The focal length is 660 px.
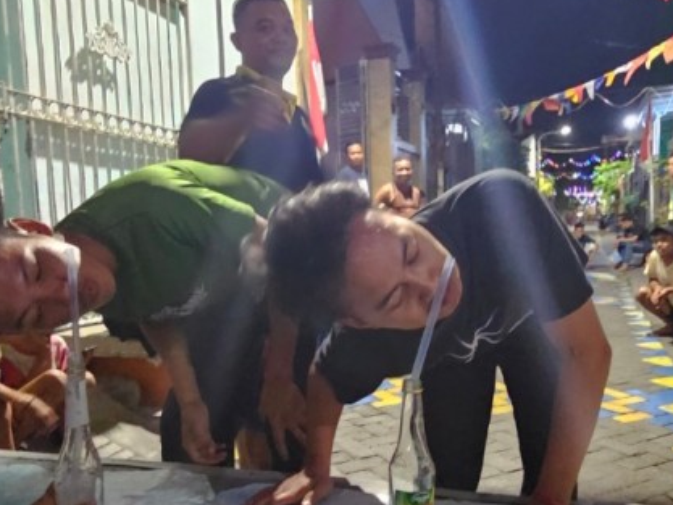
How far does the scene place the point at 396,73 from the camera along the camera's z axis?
11.6m

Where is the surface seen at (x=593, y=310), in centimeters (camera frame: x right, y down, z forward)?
(57, 13, 144)

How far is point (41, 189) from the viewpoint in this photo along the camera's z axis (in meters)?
3.53

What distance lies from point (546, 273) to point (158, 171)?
3.63 feet

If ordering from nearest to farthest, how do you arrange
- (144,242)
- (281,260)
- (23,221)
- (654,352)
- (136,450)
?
(281,260) < (144,242) < (23,221) < (136,450) < (654,352)

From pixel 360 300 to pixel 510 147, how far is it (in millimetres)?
20944

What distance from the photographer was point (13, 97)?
336 centimetres

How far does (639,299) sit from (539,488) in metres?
6.28

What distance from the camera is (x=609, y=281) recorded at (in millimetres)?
10979

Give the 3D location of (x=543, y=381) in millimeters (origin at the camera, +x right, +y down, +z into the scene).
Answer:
(534, 334, 1685)

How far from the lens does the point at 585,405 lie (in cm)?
139

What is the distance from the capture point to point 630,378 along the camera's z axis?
16.4ft

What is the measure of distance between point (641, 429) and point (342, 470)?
184cm

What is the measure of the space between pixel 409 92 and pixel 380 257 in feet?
41.0

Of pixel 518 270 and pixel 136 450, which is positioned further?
pixel 136 450

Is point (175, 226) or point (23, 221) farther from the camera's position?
point (23, 221)

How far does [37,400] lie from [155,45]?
2576 mm

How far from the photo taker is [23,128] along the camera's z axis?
343 centimetres

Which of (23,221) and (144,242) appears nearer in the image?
(144,242)

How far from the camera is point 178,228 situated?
1.81 m

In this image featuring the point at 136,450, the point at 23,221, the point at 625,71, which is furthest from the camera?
the point at 625,71

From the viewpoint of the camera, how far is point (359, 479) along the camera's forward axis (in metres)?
1.66

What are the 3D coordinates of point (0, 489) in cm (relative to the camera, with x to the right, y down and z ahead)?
(-87, 62, 174)
